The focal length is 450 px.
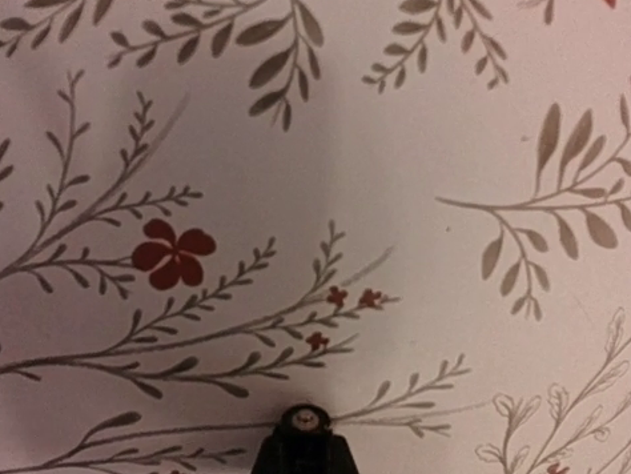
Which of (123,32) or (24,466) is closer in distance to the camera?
(123,32)

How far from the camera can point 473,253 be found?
88 millimetres

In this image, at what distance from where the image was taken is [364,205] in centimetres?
8.2

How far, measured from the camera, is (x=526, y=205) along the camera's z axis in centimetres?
8.7

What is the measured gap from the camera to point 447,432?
0.333ft

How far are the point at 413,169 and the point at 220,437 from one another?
0.070 meters

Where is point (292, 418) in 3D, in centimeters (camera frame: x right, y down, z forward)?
(-0.5, 3.9, 9.2)

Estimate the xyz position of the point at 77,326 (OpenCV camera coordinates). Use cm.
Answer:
(-4.7, 1.8, 8.1)

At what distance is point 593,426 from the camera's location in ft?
0.366

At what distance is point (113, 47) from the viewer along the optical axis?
0.068m

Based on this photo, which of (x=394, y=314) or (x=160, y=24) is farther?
(x=394, y=314)

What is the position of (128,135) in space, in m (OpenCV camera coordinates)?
(-0.032, -0.017, 0.073)

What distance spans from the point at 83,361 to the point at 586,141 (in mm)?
116

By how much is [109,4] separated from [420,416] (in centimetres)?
10.6

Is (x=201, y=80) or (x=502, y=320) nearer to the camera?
(x=201, y=80)

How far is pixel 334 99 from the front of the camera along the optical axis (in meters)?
0.076

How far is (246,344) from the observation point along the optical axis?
8.7 cm

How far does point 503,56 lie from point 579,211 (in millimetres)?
38

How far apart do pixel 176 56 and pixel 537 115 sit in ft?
0.227

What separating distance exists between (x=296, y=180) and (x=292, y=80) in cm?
1.7

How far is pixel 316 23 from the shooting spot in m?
0.071
